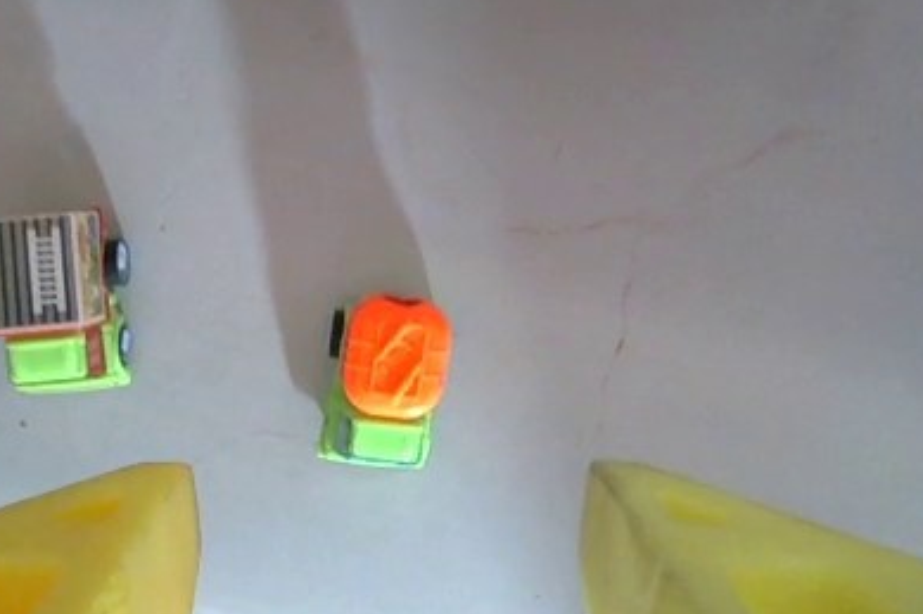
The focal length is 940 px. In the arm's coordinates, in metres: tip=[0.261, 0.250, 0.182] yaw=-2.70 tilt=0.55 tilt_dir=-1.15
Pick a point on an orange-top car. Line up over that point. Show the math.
Orange-top car: pixel (392, 373)
Going straight down, the gripper lands at: (383, 362)
Offset right in the image ~ 0.002 m
Offset up in the image ~ -0.003 m
Image right, in the arm's axes = (cos(yaw), sin(yaw)) = (cos(-2.70), sin(-2.70)) = (-0.904, -0.427)
Image up, in the arm's axes = (-sin(yaw), cos(yaw)) = (0.427, -0.904)
Move = offset right * image right + offset up * image up = 0.002 * (-0.904, -0.427) + (-0.003) * (0.427, -0.904) = (-0.003, 0.002) m
Goal = tip + move = (0.261, 0.250) + (-0.003, 0.002) = (0.258, 0.252) m
Length of the move = sqrt((-0.003)**2 + 0.002**2) = 0.004 m
Lined up already (within 0.02 m)? 0.004 < 0.02, so yes
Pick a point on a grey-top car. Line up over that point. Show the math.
Grey-top car: pixel (53, 297)
Going straight down, the gripper lands at: (383, 362)
Offset right in the image ~ -0.079 m
Offset up in the image ~ 0.014 m
Image right, in the arm's axes = (cos(yaw), sin(yaw)) = (cos(-2.70), sin(-2.70)) = (-0.904, -0.427)
Image up, in the arm's axes = (-sin(yaw), cos(yaw)) = (0.427, -0.904)
Move = offset right * image right + offset up * image up = -0.079 * (-0.904, -0.427) + 0.014 * (0.427, -0.904) = (0.077, 0.021) m
Goal = tip + move = (0.261, 0.250) + (0.077, 0.021) = (0.338, 0.271) m
Length of the move = sqrt(0.077**2 + 0.021**2) = 0.080 m
Lined up already (within 0.02 m)? 0.080 >= 0.02, so no
